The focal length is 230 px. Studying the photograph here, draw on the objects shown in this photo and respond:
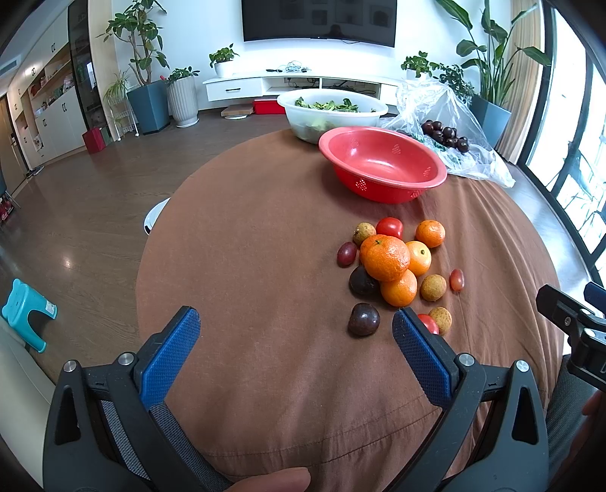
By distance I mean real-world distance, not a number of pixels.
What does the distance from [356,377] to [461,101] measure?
551 mm

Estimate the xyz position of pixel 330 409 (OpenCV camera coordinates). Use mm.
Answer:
(27, 129, 146)

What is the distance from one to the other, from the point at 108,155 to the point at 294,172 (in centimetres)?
250.1

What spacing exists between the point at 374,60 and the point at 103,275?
2526mm

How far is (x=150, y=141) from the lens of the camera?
1.76 m

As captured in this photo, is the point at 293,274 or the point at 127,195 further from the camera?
the point at 127,195

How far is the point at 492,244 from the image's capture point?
0.837 feet

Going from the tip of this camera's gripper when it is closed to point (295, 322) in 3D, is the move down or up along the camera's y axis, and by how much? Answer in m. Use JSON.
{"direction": "down", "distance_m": 0.036}

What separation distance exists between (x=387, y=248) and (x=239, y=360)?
155 mm

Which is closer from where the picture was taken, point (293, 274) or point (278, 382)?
point (278, 382)

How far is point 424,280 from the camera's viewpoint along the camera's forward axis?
20.7cm

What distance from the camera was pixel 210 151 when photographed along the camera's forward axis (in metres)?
1.46

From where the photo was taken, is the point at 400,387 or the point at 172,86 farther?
the point at 172,86

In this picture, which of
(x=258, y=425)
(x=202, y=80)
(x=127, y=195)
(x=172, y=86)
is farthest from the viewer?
(x=202, y=80)

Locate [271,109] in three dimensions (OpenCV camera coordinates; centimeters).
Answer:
(-22.5, -121.9, 188.7)

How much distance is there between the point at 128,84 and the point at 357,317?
113.26 inches

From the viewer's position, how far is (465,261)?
0.24m

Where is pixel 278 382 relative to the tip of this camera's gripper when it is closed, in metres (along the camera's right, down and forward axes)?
(-0.014, 0.077, 0.032)

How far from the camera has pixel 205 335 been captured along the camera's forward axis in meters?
0.19

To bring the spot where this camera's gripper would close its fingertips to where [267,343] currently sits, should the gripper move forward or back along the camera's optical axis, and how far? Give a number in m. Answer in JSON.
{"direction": "forward", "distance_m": 0.056}

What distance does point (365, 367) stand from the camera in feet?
0.55

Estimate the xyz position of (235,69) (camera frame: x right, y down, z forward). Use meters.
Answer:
(-0.574, -1.657, 1.731)

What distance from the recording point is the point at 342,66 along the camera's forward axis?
1.66 m

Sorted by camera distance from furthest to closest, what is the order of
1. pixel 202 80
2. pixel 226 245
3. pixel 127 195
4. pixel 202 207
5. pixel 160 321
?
1. pixel 202 80
2. pixel 127 195
3. pixel 202 207
4. pixel 226 245
5. pixel 160 321

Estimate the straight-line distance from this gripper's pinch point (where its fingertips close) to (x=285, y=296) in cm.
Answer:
9.0

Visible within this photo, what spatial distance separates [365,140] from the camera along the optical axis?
37.6 centimetres

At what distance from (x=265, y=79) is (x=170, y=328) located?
2.13 m
